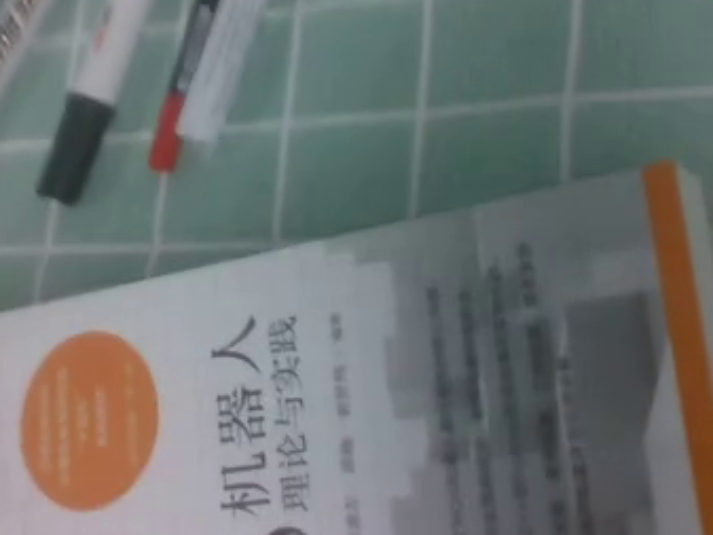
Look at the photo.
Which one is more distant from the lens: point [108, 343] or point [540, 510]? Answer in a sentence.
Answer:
Ranking point [108, 343] and point [540, 510] by depth, the farther comes out as point [108, 343].
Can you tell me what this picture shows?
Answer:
It is a slightly blurry view of a white, grey and orange Chinese book about robots lying sideways on a green checked surface, with some pens near the top left.
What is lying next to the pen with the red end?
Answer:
A marker with a dark cap.
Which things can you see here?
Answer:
A book with Chinese writing on its cover and a few pens or markers are on a green surface with a white grid.
